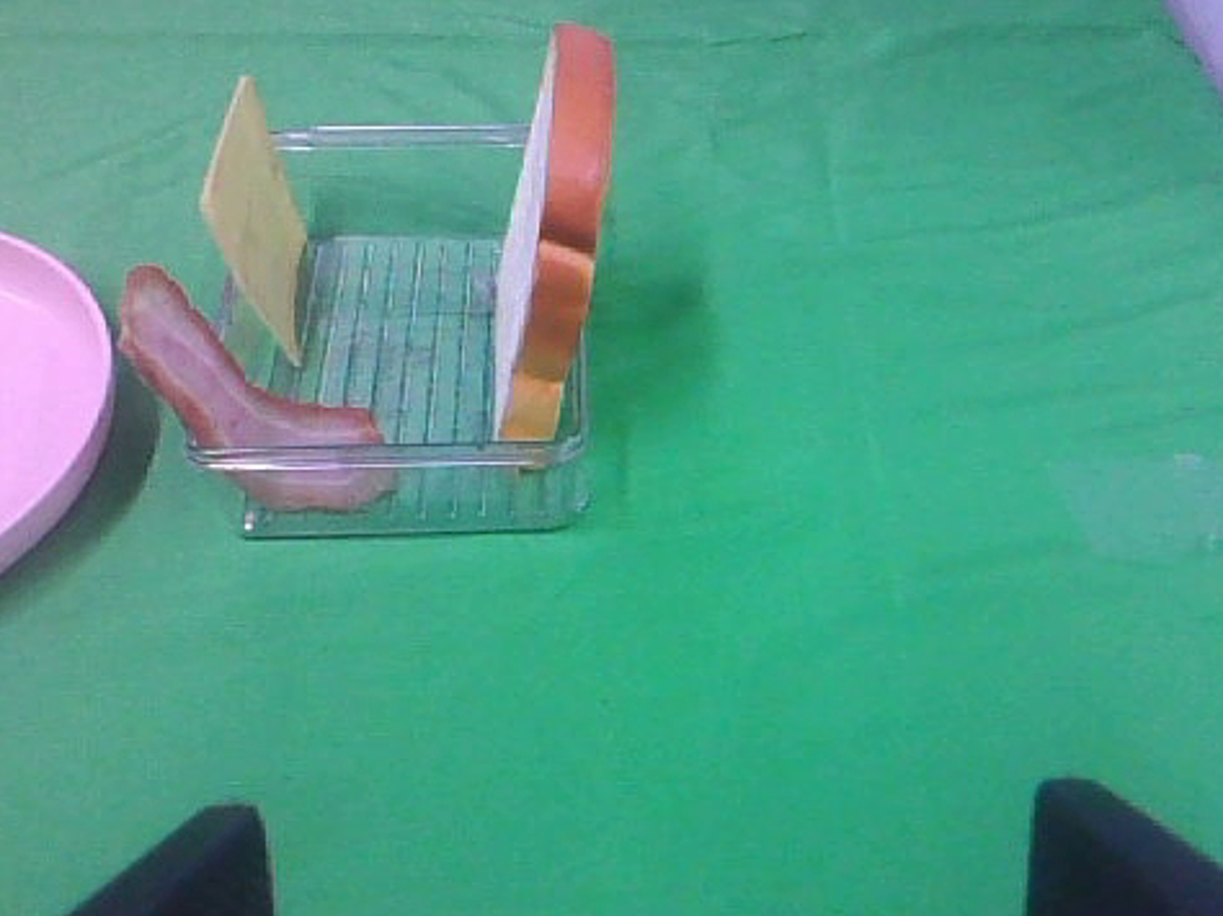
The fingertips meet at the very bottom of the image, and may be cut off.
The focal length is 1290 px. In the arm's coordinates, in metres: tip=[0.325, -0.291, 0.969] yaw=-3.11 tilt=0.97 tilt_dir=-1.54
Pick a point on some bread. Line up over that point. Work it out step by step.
Bread: at (558, 236)
Where the gripper would land: below the picture
Offset right in the picture: about -0.017 m
Offset up in the picture: about 0.271 m
Picture right, in the arm's axes = (cos(yaw), sin(yaw)) = (cos(-3.11), sin(-3.11)) = (-1.000, -0.032)
Picture up, in the arm's axes = (-sin(yaw), cos(yaw)) = (0.032, -1.000)
Move = offset right * picture right + offset up * picture up = -0.017 * (-1.000, -0.032) + 0.271 * (0.032, -1.000) = (0.026, -0.270) m
New position = tip + move = (0.325, -0.291) + (0.026, -0.270) = (0.351, -0.561) m
Length of the move = sqrt(0.026^2 + (-0.270)^2) = 0.271 m
Lined up before the move (within 0.02 m)? 0.271 >= 0.02, so no
